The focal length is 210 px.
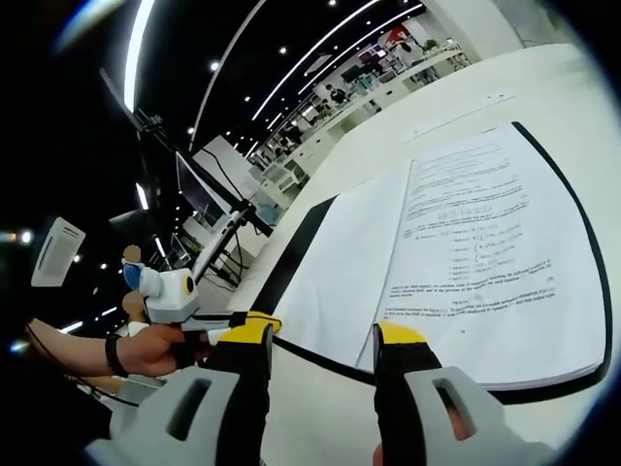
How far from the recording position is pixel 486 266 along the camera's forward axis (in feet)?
0.352

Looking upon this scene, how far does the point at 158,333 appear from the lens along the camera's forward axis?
18.5 centimetres

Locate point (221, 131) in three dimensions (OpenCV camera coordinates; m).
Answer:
(-2.455, -2.721, 4.319)

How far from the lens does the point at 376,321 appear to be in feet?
0.502

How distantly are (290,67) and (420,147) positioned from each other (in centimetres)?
541.7

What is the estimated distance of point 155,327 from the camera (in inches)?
7.39

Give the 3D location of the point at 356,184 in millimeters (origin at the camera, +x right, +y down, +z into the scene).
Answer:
(80, -111, 412)

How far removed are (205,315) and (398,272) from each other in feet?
0.850

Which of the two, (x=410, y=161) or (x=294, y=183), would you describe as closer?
(x=410, y=161)

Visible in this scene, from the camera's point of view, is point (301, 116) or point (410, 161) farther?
point (301, 116)

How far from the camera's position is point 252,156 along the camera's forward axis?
5.003m

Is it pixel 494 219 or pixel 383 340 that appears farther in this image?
pixel 494 219

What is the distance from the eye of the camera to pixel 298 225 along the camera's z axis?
50.3 centimetres

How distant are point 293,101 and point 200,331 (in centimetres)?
605.5

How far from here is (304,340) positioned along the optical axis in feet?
0.659

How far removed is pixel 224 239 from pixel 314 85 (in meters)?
6.026

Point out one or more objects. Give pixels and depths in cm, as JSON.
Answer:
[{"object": "printed page", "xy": [485, 252], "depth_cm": 11.4}]

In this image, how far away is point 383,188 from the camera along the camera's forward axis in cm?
30.1
